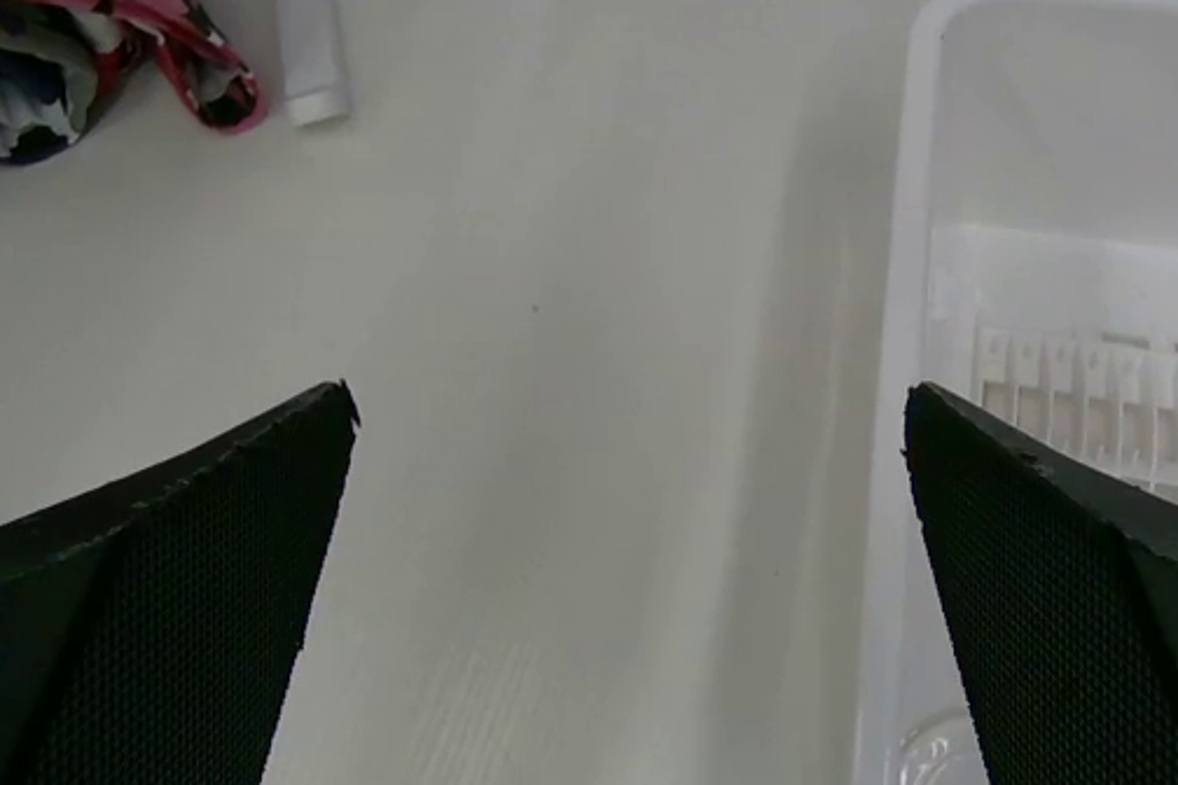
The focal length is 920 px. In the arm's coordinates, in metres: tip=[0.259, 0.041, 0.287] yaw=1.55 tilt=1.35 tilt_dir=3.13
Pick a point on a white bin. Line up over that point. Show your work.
White bin: pixel (1141, 237)
Where the gripper would land: (650, 617)
Gap right in the image ≈ 0.239 m
Gap up in the image ≈ 0.169 m
Image right, in the arm's axes = (cos(yaw), sin(yaw)) = (cos(1.55), sin(1.55)) = (0.021, 1.000)
Image up, in the arm's axes = (-sin(yaw), cos(yaw)) = (-1.000, 0.021)
Move = gap right × image right + gap up × image up = 0.239 × (0.021, 1.000) + 0.169 × (-1.000, 0.021) = (-0.164, 0.243) m
Target = tip + move = (0.259, 0.041) + (-0.164, 0.243) = (0.095, 0.284) m
Length of the move = √((-0.164)² + 0.243²) = 0.293 m
Lined up to begin with (within 0.02 m)? 0.293 ≥ 0.02, so no
